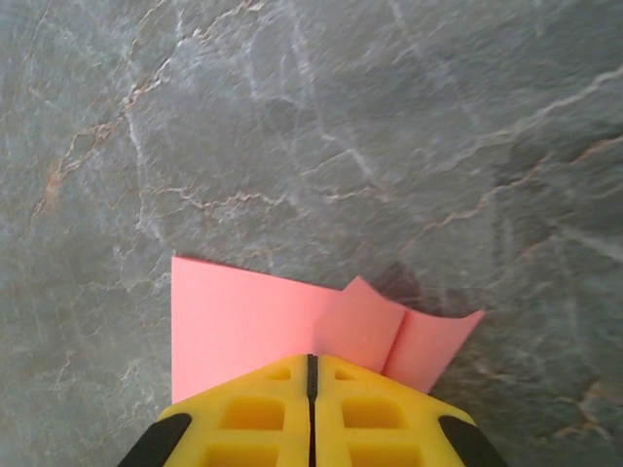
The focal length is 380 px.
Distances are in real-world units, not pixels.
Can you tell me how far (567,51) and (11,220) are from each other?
0.23 meters

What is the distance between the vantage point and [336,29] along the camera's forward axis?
87 millimetres

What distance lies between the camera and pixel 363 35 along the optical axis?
0.273ft

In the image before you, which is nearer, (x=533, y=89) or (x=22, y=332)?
(x=533, y=89)

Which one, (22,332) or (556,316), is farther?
(22,332)

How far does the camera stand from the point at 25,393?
19.2 cm

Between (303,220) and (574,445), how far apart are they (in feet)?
0.23

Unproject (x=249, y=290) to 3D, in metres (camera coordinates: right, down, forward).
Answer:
(-0.018, 0.017, 0.106)

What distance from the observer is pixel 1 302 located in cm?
19.9

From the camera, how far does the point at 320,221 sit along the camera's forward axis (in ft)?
0.30

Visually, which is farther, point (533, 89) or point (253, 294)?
point (253, 294)

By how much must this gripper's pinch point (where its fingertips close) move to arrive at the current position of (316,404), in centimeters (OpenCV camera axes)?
(0.0, -0.4, -2.6)

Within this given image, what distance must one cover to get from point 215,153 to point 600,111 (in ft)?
0.29

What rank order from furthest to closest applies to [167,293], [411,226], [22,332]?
[22,332], [167,293], [411,226]

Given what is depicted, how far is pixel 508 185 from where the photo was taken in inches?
2.80

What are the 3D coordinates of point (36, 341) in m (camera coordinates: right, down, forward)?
(-0.134, 0.053, 0.181)

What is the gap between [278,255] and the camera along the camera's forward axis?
3.96 inches

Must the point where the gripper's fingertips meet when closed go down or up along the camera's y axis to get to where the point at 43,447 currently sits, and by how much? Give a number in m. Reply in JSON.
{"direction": "down", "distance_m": 0.072}

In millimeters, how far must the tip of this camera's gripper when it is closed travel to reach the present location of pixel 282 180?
49

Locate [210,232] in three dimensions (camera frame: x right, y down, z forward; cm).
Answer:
(-3.1, 0.1, 11.3)

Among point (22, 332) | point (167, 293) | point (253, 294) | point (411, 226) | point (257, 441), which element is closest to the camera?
point (257, 441)

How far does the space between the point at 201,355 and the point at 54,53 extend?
133 millimetres

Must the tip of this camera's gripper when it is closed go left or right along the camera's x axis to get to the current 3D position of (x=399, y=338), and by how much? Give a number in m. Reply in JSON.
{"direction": "right", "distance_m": 0.018}

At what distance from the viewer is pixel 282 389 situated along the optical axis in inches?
2.84

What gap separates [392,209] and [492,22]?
0.04 m

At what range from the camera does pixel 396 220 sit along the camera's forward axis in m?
0.08
